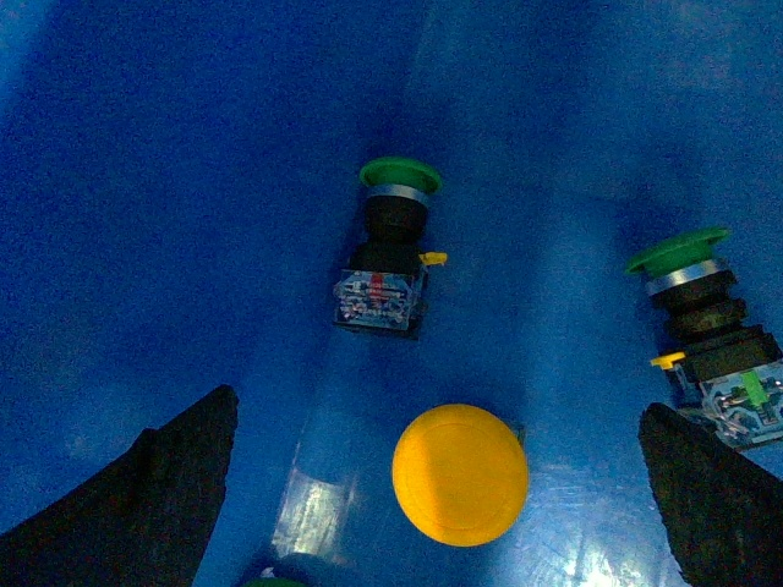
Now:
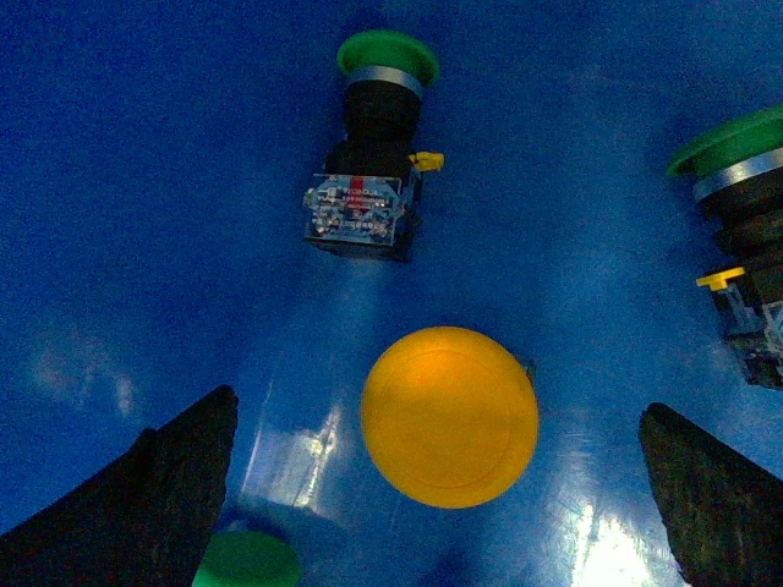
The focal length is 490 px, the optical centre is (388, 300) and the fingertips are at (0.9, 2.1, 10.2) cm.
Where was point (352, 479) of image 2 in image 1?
[370, 531]
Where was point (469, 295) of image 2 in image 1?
[469, 371]
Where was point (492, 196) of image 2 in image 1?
[486, 287]
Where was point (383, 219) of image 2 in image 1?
[399, 308]
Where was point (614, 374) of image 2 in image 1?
[590, 436]
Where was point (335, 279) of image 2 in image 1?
[358, 357]
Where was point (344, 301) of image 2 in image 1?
[364, 376]
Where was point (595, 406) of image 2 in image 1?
[575, 463]
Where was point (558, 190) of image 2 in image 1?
[539, 282]
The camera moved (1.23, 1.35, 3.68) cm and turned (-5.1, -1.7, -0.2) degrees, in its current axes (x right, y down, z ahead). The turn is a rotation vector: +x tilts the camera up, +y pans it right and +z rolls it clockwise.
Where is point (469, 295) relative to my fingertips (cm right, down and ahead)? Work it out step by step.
In image 1: (469, 371)
Lens distortion: small
Corrected for the turn = (469, 371) rotated by (5.1, 1.7, 0.2) degrees = (483, 327)
Parallax in y = 327 - 295 = 32 px
Pixels from centre = 327 - 300 = 27 px
Depth = (focal length * move down - pixels from centre * move ahead) / parallax = (490 * 1.35 - 27 * 3.68) / 32 = (661.5 - 99.36) / 32 = 562.14 / 32 = 17.6 cm
Right of the camera = (x - centre x) * depth / focal length = (469 - 388) * 17.6 / 490 = 2.9 cm
Down from the camera = (y - centre y) * depth / focal length = (295 - 300) * 17.6 / 490 = -0.2 cm
Offset = (right, down, depth) - fingertips = (2.9, -0.2, 17.6) - (0.9, 2.1, 10.2) = (2.0, -2.3, 7.4) cm
Would the fingertips close on that exact spot? no
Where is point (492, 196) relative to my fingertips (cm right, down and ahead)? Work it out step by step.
In image 1: (486, 287)
Lens distortion: small
Corrected for the turn = (486, 287) rotated by (5.1, 1.7, 0.2) degrees = (502, 243)
Parallax in y = 243 - 196 = 47 px
Pixels from centre = 243 - 300 = -57 px
Depth = (focal length * move down - pixels from centre * move ahead) / parallax = (490 * 1.35 - (-57) * 3.68) / 47 = (661.5 - (-209.76)) / 47 = 871.26 / 47 = 18.5 cm
Right of the camera = (x - centre x) * depth / focal length = (492 - 388) * 18.5 / 490 = 3.9 cm
Down from the camera = (y - centre y) * depth / focal length = (196 - 300) * 18.5 / 490 = -3.9 cm
Offset = (right, down, depth) - fingertips = (3.9, -3.9, 18.5) - (0.9, 2.1, 10.2) = (3.0, -6.0, 8.3) cm
Would the fingertips close on that exact spot? no
